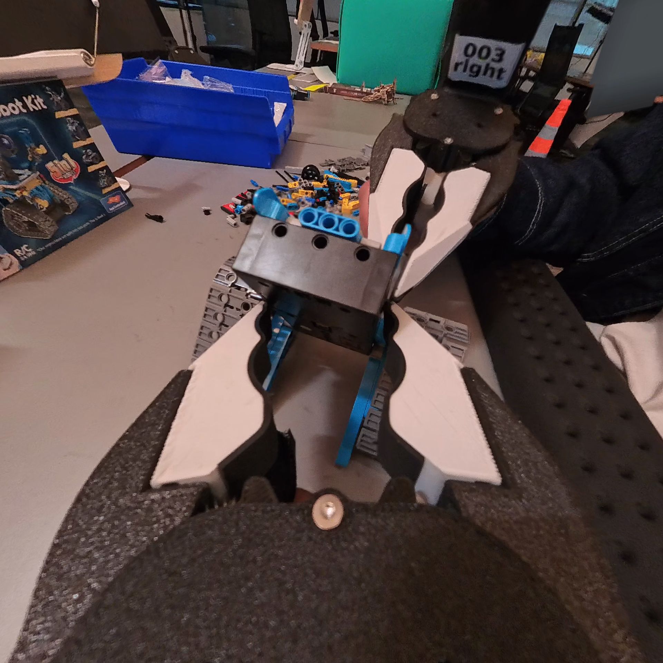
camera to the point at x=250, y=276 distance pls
approximately 10.2 centimetres
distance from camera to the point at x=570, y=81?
approximately 269.0 centimetres
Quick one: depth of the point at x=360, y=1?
approximately 97.9 centimetres
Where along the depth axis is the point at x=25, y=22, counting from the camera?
approximately 25.8 centimetres
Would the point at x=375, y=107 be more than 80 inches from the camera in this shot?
no
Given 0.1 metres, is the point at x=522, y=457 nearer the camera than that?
yes
